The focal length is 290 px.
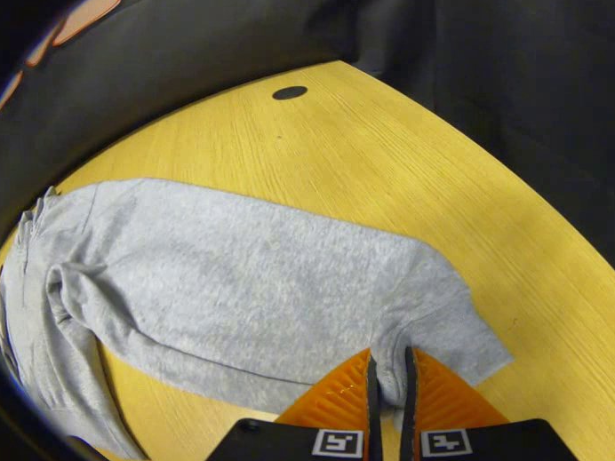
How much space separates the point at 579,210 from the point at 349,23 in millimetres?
681

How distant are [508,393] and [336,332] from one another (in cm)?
11.3

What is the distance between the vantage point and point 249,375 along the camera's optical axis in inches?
5.70

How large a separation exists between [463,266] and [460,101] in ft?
1.977

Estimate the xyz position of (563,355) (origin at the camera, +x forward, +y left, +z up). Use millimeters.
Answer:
(107, -152, -94)

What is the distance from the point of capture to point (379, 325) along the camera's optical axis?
146mm

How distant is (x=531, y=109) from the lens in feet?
1.293

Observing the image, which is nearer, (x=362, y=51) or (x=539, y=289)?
(x=539, y=289)

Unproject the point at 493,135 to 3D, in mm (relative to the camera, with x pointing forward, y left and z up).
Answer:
(523, -413, 261)

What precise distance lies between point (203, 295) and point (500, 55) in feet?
2.202

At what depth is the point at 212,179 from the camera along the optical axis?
11.39 inches

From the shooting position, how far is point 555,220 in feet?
0.553

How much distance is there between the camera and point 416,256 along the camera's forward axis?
0.573 ft

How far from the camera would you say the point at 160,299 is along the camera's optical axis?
0.188 meters

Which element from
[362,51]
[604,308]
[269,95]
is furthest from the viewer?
[362,51]

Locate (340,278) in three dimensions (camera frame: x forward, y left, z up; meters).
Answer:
(0.175, -0.020, -0.034)

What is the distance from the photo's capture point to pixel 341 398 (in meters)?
0.089

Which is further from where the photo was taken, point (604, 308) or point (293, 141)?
point (293, 141)

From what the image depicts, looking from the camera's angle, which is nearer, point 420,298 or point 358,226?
point 420,298

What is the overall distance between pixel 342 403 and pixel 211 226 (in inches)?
7.10

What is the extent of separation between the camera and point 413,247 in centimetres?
18.0

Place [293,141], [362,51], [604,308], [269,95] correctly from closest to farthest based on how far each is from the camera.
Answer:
[604,308], [293,141], [269,95], [362,51]

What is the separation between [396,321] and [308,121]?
288mm
